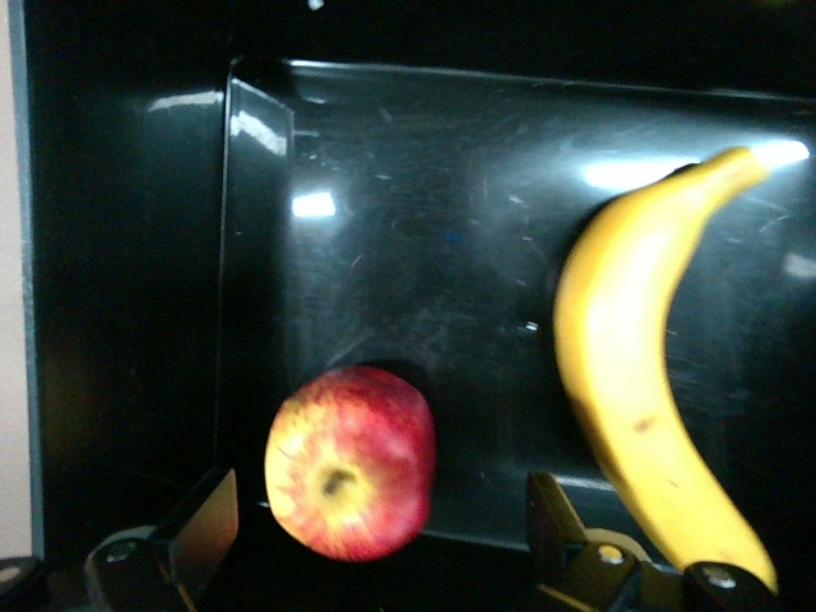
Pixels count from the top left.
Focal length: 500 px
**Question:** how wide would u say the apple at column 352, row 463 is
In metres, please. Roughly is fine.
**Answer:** That'd be about 0.06 metres.

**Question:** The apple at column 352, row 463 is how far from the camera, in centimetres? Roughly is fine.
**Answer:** 17 centimetres or so.

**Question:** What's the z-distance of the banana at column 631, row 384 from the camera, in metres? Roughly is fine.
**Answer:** 0.18 metres from the camera.

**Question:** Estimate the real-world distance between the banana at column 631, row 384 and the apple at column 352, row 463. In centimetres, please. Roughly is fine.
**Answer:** Around 11 centimetres, point to point.

